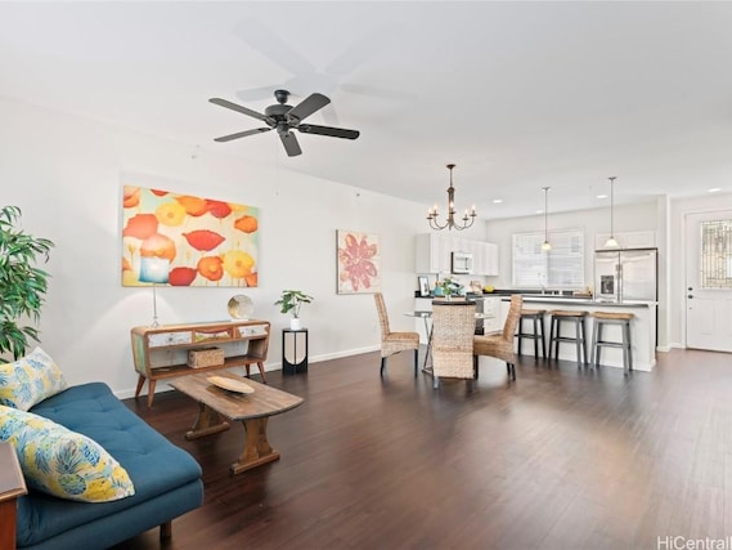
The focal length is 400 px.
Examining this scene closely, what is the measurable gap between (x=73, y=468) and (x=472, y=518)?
1807mm

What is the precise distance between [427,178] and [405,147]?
4.70 ft

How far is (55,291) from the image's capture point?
3.54 metres

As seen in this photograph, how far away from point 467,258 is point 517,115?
16.2 feet

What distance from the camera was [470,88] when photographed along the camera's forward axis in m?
3.19

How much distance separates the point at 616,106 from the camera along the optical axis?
352 centimetres

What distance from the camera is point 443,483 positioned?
2.41 meters

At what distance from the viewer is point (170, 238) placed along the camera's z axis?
431 cm

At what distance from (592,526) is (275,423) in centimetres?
231

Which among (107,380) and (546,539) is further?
(107,380)

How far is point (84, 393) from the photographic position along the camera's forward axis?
2.72 metres

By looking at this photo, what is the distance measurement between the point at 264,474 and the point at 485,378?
10.7 feet

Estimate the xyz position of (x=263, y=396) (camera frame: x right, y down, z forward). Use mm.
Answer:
(-706, 825, 2707)

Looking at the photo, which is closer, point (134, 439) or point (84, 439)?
point (84, 439)

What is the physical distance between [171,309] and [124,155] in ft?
5.48

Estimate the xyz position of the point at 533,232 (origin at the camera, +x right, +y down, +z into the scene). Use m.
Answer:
(3.77, -0.96, 9.21)

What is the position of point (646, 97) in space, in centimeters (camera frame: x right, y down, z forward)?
(227, -144, 335)

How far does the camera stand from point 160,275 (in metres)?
4.20

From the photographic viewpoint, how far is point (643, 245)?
7.80 metres

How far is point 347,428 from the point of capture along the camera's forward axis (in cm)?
329

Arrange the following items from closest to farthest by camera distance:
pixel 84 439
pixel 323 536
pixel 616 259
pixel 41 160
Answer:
1. pixel 84 439
2. pixel 323 536
3. pixel 41 160
4. pixel 616 259

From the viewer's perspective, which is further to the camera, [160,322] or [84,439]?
[160,322]

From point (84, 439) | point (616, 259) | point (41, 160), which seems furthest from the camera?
point (616, 259)
